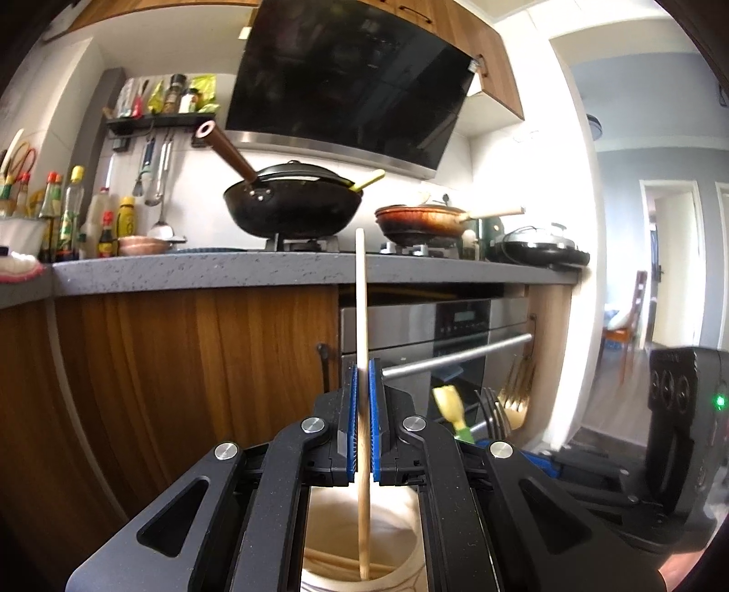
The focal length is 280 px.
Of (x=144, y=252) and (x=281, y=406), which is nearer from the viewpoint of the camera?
(x=281, y=406)

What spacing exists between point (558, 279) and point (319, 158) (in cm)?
97.6

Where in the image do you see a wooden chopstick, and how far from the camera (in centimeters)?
(362, 364), 12.6 centimeters

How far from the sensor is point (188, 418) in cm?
33.5

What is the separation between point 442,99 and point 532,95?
0.53m

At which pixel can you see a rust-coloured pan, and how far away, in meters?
(423, 221), 0.786 meters

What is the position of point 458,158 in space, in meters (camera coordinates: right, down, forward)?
(0.503, -0.764, 1.307)

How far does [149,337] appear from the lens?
300 millimetres

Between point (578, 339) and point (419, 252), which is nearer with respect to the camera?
point (419, 252)

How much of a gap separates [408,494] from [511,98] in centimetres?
149.2

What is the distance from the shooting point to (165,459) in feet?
1.03

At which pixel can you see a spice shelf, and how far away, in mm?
[155, 120], 551 mm

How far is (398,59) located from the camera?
74.0 cm

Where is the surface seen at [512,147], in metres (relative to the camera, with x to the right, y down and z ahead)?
(0.731, -0.756, 1.096)

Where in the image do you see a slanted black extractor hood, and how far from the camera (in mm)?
(351, 86), 771 mm

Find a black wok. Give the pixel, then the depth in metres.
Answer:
(292, 205), 0.550 metres

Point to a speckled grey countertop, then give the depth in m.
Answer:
(227, 271), 0.325 m

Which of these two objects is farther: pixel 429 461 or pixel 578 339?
pixel 578 339

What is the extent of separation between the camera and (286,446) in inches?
2.60

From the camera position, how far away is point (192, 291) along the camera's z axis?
0.33m

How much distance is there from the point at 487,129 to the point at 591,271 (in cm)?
90.2

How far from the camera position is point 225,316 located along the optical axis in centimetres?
35.5

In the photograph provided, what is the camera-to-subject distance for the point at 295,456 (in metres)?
0.06
